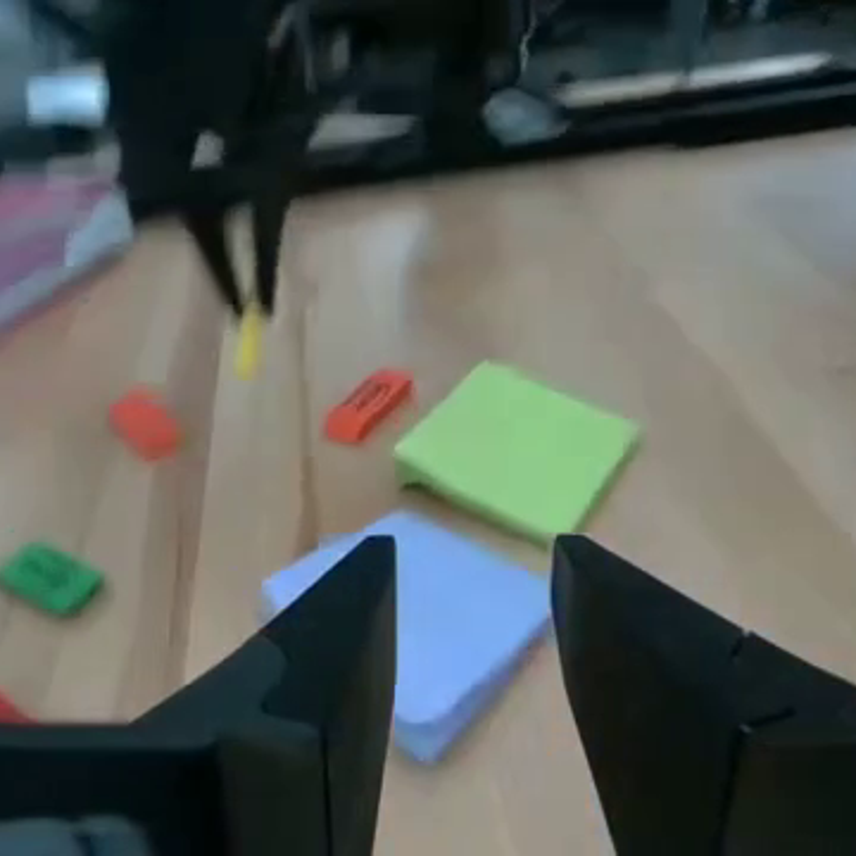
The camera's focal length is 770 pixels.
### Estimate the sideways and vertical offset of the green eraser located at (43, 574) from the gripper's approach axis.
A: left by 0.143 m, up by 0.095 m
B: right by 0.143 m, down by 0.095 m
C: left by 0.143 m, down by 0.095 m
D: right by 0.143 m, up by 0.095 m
C: left by 0.143 m, down by 0.095 m

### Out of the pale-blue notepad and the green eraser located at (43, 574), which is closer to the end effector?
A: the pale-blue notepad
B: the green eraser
A: the pale-blue notepad

